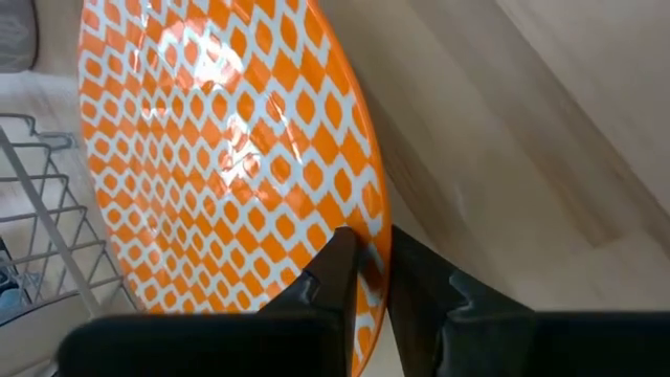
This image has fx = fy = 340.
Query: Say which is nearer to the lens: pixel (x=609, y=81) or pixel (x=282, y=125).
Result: Pixel (x=609, y=81)
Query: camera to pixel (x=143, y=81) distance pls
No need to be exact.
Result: Approximately 17 centimeters
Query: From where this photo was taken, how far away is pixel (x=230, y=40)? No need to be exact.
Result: Approximately 14 centimeters
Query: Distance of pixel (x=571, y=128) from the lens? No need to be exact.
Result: Approximately 9 centimeters
